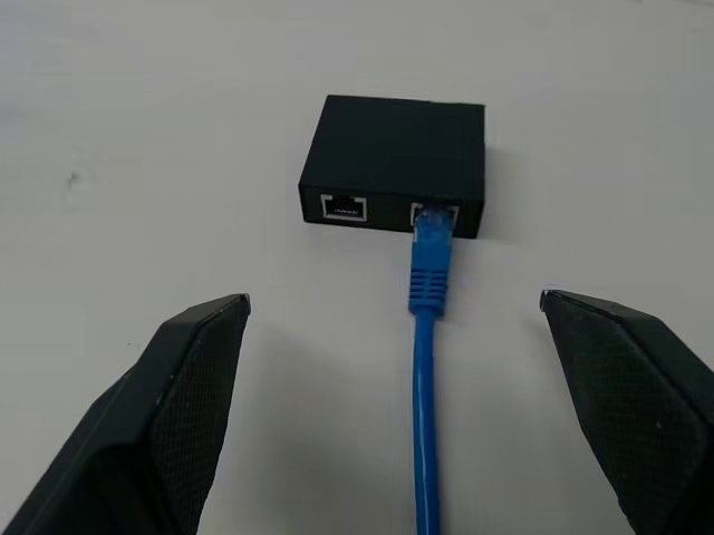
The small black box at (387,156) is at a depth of 13.6 centimeters.
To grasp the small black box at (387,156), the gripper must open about 5.4 centimeters.
